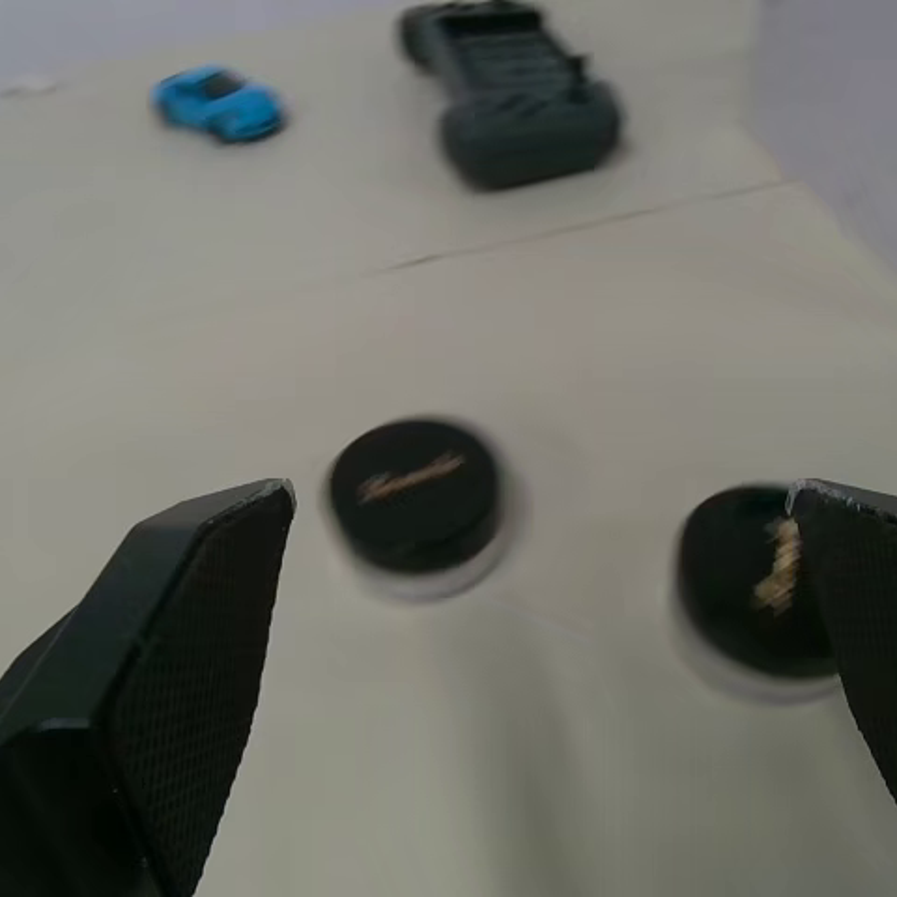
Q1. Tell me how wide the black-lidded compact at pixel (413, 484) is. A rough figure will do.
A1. 50 millimeters

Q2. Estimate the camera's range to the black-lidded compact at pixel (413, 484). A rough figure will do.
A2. 217 millimeters

